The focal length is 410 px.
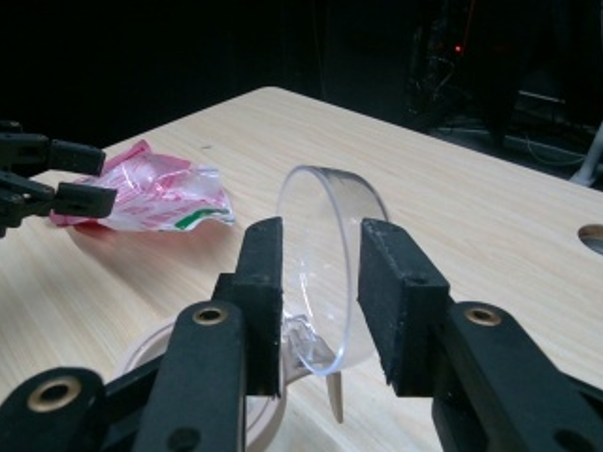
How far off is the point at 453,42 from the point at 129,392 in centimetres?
217.6

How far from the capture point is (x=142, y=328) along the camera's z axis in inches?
12.42

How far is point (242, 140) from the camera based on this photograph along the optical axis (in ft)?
1.83

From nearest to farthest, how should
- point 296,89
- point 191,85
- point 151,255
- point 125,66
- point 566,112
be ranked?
point 151,255
point 125,66
point 191,85
point 296,89
point 566,112

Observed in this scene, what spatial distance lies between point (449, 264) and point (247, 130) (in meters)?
0.34

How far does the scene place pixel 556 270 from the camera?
357 millimetres

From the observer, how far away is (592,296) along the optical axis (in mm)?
334

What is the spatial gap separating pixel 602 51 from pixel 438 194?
1.53 metres

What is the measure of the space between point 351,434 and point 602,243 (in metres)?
0.32

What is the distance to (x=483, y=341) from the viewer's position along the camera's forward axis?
0.212 feet

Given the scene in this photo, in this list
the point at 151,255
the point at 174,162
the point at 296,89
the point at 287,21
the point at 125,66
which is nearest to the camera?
the point at 151,255

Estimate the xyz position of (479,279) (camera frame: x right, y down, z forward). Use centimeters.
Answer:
(14.9, 4.5, 34.9)

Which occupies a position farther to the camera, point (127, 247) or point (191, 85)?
point (191, 85)

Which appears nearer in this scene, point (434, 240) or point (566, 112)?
point (434, 240)

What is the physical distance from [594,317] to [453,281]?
0.10 m

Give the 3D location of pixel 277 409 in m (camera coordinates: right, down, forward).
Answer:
(-0.010, 0.078, 0.173)

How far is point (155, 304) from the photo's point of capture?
0.33 meters

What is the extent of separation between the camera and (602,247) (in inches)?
15.60

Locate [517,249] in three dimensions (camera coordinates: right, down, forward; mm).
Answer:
(196, 21, 378)

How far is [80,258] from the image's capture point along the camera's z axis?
1.244 feet

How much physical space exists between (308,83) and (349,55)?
20.3cm

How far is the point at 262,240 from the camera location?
0.09 metres

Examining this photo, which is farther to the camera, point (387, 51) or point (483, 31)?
point (483, 31)
